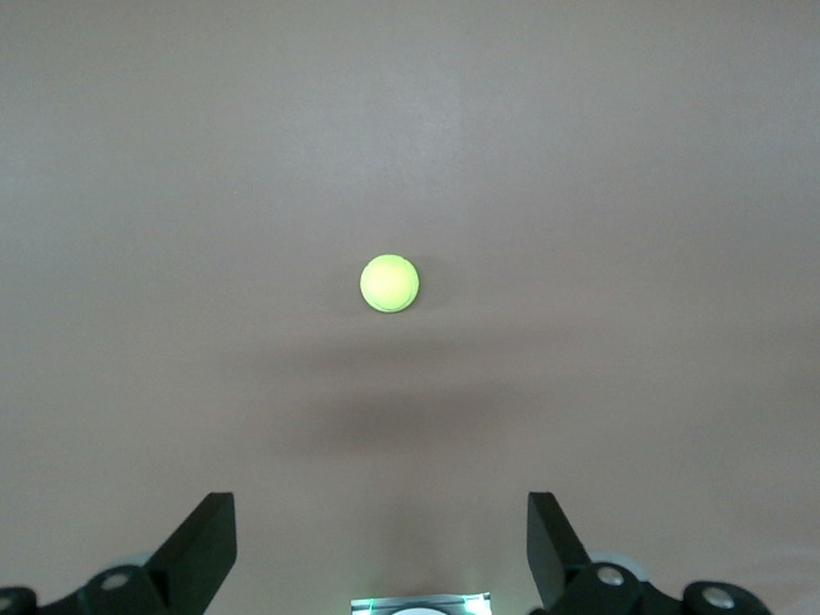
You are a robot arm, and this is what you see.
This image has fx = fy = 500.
- Gripper vs the yellow-green tennis ball in the camera picture: move up or move down to point straight at it? Reply in plain English.
- Up in the wrist-cam view.
- How far ahead of your fingertips is the yellow-green tennis ball, counting only the way the gripper faces? Reply in plain English.
- Approx. 15.1 in.
